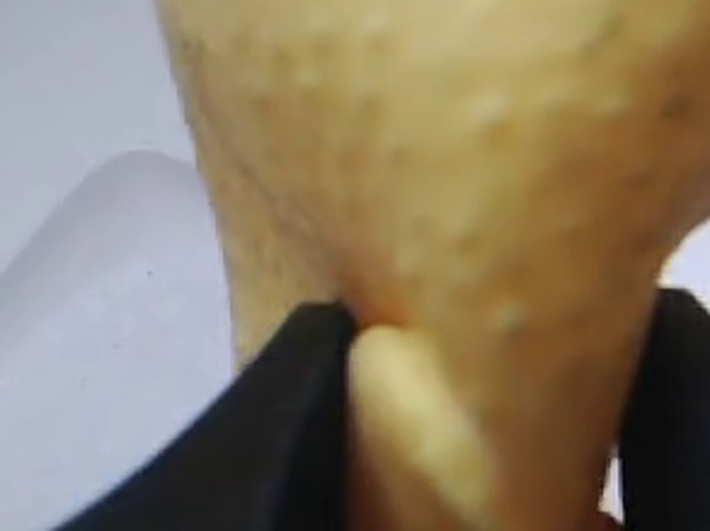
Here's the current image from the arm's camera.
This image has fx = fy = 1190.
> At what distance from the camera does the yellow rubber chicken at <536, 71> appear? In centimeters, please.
Approx. 8.0 cm.
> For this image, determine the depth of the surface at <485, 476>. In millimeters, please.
Approx. 92 mm.
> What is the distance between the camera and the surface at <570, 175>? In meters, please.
Approx. 0.081 m.
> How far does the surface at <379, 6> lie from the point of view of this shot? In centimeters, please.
Approx. 8.6 cm.
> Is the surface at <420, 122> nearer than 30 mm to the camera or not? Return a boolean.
False
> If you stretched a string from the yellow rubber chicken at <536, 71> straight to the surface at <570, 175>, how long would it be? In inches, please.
Approx. 0.3 in.
